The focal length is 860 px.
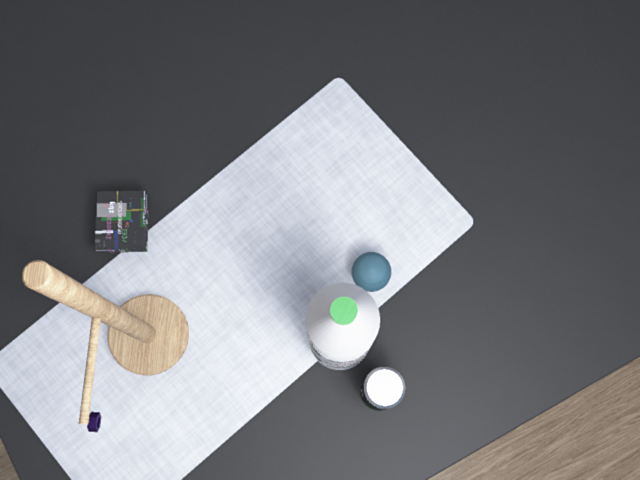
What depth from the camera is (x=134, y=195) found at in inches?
49.58

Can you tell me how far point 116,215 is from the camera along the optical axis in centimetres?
125.3

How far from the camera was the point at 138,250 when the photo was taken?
1.259 metres

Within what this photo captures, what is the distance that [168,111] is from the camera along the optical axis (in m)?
1.319

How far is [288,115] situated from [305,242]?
201mm

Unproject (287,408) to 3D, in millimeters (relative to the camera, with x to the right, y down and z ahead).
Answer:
(-46, 240, 1222)

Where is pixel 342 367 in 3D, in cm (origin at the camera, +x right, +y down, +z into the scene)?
(3.1, 17.5, 118.0)

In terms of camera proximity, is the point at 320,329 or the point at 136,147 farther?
the point at 136,147

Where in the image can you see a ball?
(371,271)

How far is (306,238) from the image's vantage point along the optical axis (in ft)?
4.179

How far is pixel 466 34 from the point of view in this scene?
1344 millimetres

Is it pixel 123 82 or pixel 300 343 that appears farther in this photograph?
pixel 123 82

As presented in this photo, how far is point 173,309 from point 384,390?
1.113ft

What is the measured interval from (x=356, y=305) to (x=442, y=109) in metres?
0.489

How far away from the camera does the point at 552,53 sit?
1.336 metres

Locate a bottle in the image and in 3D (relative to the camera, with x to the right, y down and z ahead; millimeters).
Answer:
(341,325), at (24, 95, 949)

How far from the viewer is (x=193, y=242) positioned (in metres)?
1.273

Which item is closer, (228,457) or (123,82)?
(228,457)

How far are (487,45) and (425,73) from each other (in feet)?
0.355
